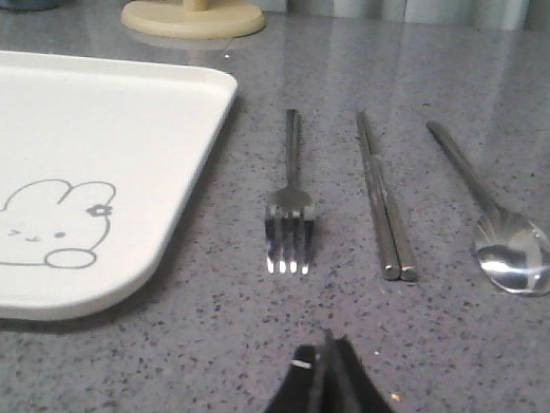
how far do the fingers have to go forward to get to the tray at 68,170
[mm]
175 millimetres or so.
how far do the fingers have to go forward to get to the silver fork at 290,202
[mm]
135 millimetres or so.
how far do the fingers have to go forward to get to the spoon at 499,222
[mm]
154 millimetres or so.
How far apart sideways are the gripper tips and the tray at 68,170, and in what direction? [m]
Approximately 0.136 metres to the left.
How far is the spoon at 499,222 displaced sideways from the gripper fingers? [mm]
89 millimetres to the right, roughly.
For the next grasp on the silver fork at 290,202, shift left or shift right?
Left, as far as I can tell.
